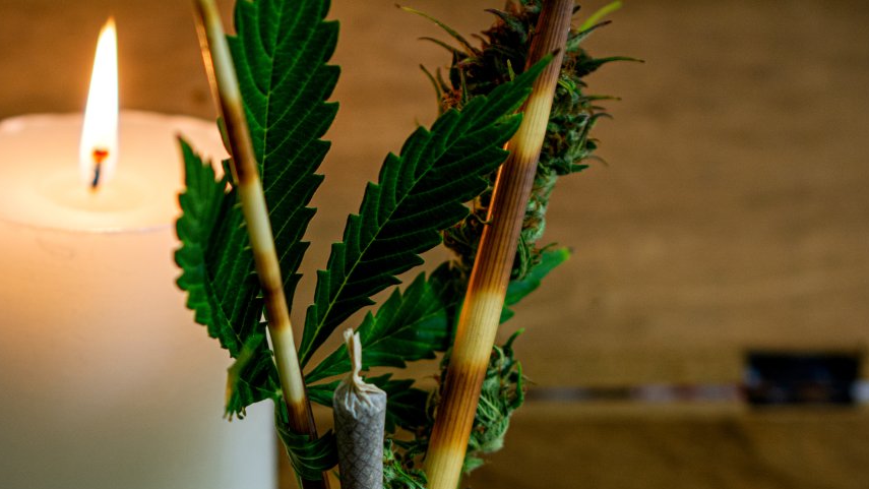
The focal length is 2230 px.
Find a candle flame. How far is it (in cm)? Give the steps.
Location: (101, 114)
Edge pixels: (95, 189), (110, 18)
Apparent size = √((110 − 95)² + (189 − 18)²) = 172 px
True size ≈ 3.7 cm
Distance = focal length × true size / apparent size = 2230 × 3.7 / 172 = 48.0 cm
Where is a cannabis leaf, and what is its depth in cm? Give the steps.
Location: (415, 203)
Edge pixels: (300, 354), (542, 63)
Apparent size = √((542 − 300)² + (354 − 63)²) = 378 px
True size ≈ 7.3 cm
Distance = focal length × true size / apparent size = 2230 × 7.3 / 378 = 43.1 cm
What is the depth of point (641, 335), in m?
0.642
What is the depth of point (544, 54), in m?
0.428
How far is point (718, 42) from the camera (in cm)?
64.3
